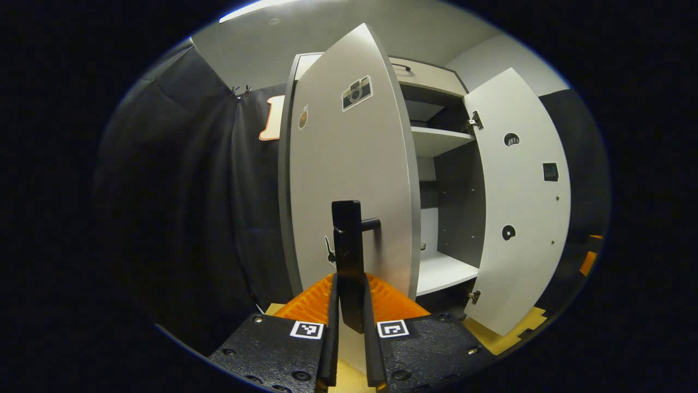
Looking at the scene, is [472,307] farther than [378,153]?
Yes

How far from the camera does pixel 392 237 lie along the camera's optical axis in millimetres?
149

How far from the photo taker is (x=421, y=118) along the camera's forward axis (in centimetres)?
59.6

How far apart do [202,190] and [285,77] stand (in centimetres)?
84.6

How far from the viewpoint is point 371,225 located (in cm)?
15.5

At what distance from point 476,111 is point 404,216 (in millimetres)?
462

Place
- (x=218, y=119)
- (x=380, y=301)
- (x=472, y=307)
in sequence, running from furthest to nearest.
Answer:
(x=218, y=119) > (x=472, y=307) > (x=380, y=301)

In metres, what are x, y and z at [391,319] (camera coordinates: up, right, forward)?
(-0.080, 0.025, 0.077)

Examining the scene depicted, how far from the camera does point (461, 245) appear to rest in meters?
0.49

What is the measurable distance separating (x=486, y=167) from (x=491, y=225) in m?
0.17

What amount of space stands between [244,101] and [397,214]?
1.06m

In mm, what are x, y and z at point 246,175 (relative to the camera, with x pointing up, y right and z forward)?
(125, -480, 711)

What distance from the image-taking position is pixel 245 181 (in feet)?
2.33

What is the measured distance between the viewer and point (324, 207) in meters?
0.22

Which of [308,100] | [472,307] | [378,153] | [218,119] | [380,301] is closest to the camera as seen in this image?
[380,301]

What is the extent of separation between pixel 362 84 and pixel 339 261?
232 mm

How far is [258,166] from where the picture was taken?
71.9 centimetres

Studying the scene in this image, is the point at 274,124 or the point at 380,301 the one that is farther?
the point at 274,124

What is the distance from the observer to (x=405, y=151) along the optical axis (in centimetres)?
14.3

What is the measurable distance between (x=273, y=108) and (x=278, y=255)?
0.82 meters

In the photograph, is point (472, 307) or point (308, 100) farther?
point (472, 307)

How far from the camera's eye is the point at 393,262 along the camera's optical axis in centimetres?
14.5

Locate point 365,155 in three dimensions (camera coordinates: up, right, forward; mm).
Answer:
(52, 18, 180)
